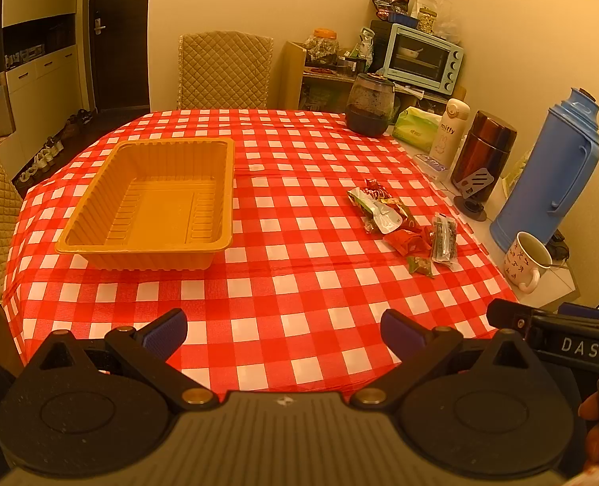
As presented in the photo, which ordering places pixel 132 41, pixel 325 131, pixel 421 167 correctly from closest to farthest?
pixel 421 167
pixel 325 131
pixel 132 41

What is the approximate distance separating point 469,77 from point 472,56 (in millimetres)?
122

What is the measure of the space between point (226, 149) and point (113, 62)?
3.133 metres

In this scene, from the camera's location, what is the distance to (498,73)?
3.230ft

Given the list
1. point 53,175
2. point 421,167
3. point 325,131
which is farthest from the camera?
point 325,131

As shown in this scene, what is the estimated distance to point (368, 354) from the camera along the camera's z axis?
305 mm

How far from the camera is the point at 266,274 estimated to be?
36.7cm

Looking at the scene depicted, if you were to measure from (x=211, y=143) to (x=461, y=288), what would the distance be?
0.474 m

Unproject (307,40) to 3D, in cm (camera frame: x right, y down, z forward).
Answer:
(5.2, -102.4, 124.3)

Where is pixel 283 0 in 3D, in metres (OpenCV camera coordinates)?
(-0.062, -1.250, 1.139)

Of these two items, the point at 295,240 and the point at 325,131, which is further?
the point at 325,131

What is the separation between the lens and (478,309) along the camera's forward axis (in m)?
0.374

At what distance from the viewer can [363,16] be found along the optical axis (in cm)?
124.9

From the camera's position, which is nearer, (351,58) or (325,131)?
(325,131)

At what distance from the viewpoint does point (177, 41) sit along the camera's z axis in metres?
1.175

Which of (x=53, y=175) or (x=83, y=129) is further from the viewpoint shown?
(x=83, y=129)

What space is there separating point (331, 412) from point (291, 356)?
0.823 feet

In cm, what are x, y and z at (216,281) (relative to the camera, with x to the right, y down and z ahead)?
(-10.0, 4.7, 34.6)

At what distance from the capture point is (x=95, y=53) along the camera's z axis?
2114mm

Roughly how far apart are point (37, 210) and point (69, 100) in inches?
110.97

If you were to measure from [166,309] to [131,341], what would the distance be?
9.65 inches

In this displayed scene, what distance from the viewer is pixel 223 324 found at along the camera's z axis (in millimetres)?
307

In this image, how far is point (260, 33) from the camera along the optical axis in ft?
4.085
